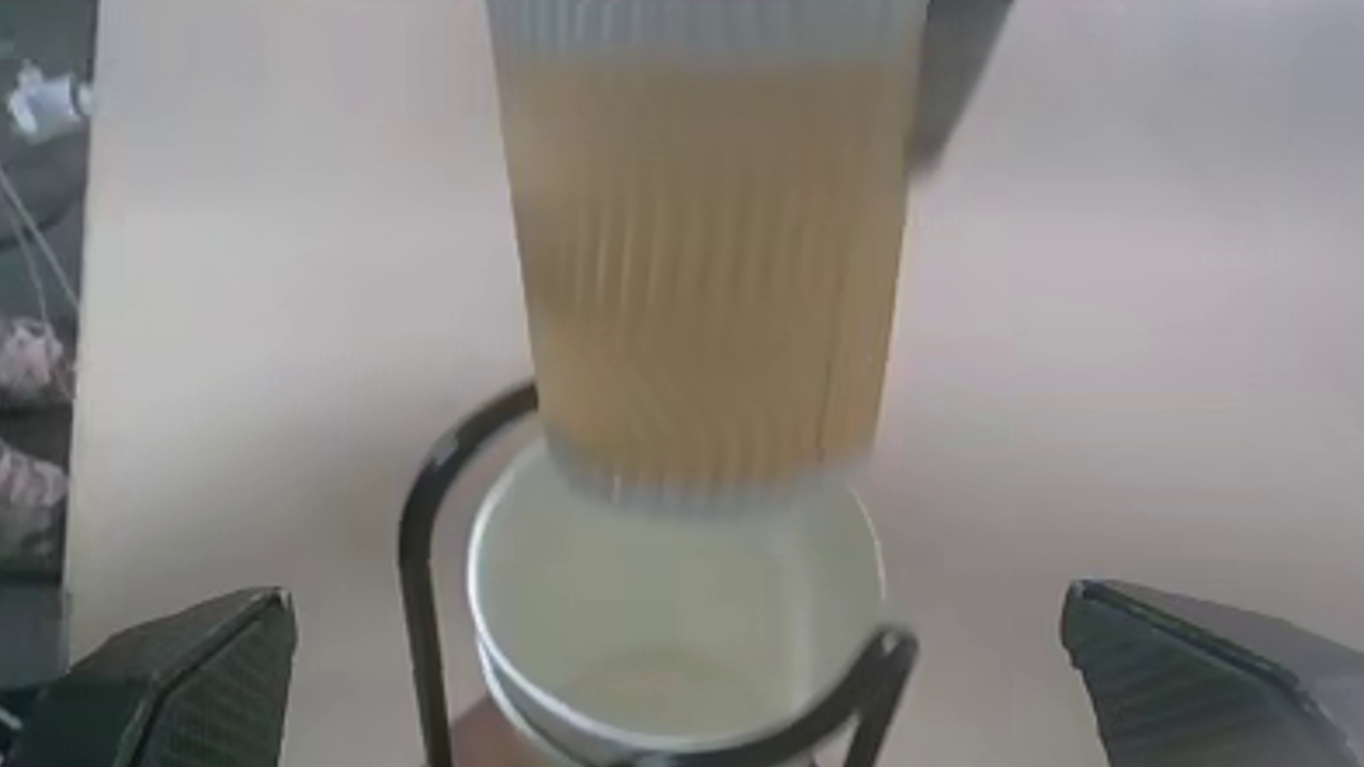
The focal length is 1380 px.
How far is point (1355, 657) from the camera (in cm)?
7.9
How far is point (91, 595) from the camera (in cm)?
36.0
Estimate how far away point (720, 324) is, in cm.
17.9
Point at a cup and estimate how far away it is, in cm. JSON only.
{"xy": [702, 53], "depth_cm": 15.8}
